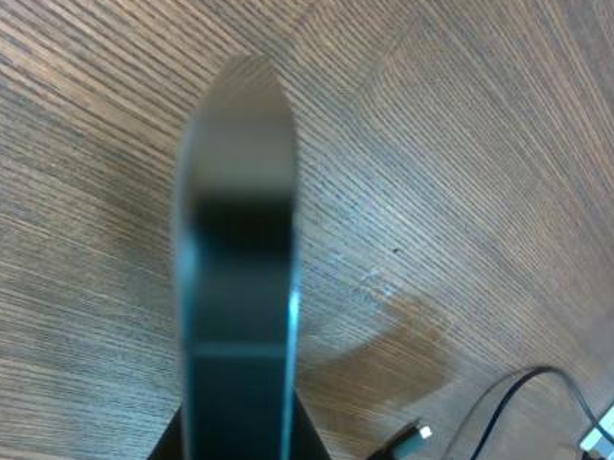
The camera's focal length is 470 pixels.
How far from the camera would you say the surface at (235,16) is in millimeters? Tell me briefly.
Estimated at 147 mm.

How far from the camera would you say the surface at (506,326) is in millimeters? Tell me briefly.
Estimated at 323 mm.

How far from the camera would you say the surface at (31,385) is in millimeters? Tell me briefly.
Estimated at 160 mm.

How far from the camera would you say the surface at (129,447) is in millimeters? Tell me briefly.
Estimated at 197 mm.

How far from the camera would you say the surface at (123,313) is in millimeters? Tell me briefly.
Estimated at 168 mm.

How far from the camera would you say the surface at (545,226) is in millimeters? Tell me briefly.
Estimated at 295 mm.

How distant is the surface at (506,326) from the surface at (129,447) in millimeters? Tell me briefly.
About 243 mm.

